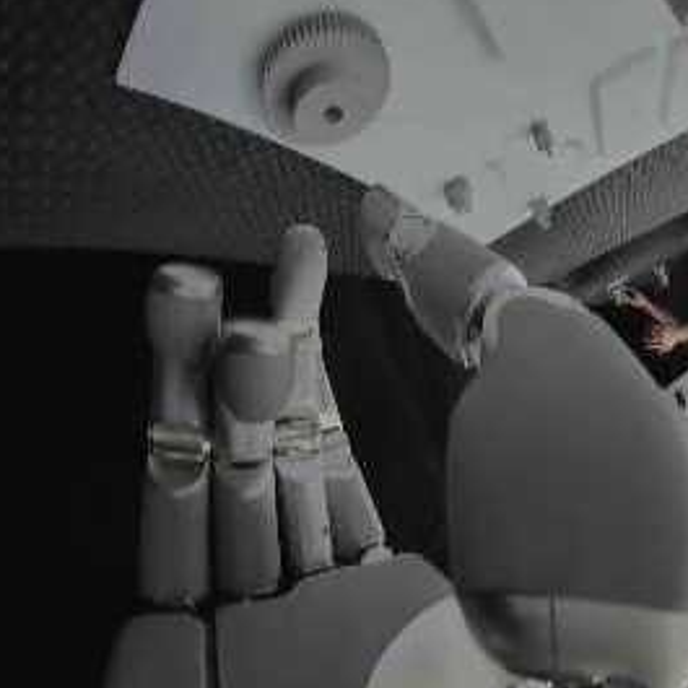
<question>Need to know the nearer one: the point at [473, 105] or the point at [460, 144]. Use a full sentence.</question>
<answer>From the camera's viewpoint, the closer of the point at [473, 105] and the point at [460, 144] is the point at [473, 105].</answer>
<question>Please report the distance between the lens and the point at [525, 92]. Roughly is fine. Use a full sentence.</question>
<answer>The z-distance from the camera to the point at [525, 92] is 7 in.</answer>
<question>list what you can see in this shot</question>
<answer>A grey robot hand, a toothed gear and a few small pieces on a pale surface, and a person's hand at the right edge.</answer>
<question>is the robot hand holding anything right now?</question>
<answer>No, it's empty.</answer>
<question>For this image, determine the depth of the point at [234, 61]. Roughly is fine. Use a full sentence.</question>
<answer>In camera coordinates, the point at [234, 61] has a depth of 5 in.</answer>
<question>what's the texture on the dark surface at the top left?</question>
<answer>Rows of small dots</answer>
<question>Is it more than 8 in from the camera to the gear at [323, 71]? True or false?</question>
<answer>False</answer>
